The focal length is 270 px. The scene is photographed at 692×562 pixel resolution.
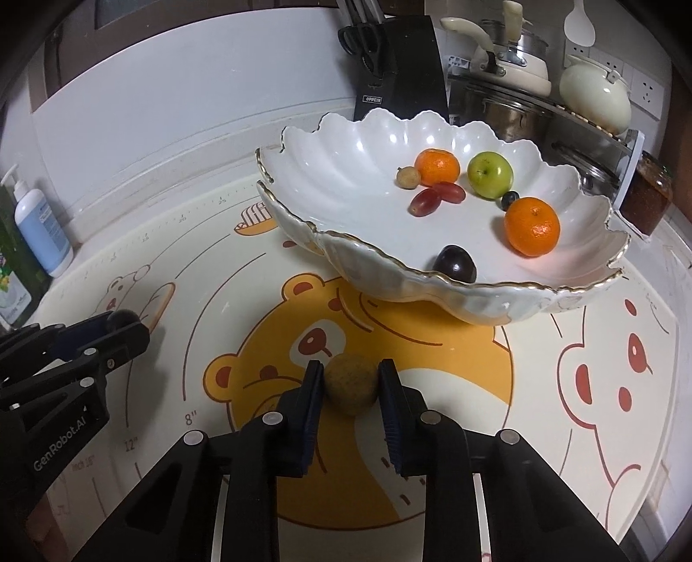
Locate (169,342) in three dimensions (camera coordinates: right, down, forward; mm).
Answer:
(-118, 30, 144)

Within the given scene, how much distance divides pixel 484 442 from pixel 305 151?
24.1 centimetres

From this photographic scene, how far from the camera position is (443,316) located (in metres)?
0.154

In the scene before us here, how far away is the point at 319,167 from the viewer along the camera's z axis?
0.222m

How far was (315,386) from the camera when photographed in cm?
9.6

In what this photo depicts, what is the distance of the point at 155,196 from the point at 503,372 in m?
0.448

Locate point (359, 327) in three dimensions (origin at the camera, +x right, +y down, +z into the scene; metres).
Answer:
(0.005, 0.017, 0.151)

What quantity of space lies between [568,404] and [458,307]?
0.105 meters

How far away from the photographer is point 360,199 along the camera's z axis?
0.225m

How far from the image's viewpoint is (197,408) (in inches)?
4.67

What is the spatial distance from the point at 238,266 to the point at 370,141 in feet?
0.626

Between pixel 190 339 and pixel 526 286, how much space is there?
0.580 feet

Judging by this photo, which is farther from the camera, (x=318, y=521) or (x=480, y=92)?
(x=480, y=92)

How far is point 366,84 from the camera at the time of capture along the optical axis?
32.0 cm

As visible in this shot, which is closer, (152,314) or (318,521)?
(318,521)

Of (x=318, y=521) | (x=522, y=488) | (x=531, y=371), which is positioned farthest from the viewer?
(x=531, y=371)

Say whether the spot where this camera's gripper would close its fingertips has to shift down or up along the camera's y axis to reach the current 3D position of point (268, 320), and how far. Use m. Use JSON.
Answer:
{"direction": "up", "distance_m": 0.023}

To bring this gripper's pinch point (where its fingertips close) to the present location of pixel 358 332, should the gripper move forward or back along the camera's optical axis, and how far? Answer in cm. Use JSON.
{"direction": "forward", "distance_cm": 2.0}

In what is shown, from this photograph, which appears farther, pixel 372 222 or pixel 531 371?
pixel 372 222

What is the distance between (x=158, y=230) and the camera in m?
0.232

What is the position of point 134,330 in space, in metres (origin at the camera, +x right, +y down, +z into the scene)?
(-0.124, 0.019, 0.116)

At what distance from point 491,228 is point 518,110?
34.8cm

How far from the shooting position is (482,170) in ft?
0.689

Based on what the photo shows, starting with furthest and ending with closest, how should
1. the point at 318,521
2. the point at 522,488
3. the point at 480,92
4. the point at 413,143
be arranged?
the point at 480,92 > the point at 413,143 > the point at 318,521 > the point at 522,488

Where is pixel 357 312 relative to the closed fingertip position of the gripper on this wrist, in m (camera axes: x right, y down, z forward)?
(0.003, -0.027, 0.029)

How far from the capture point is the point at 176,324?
6.05 inches

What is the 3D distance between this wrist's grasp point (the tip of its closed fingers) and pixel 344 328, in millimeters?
29
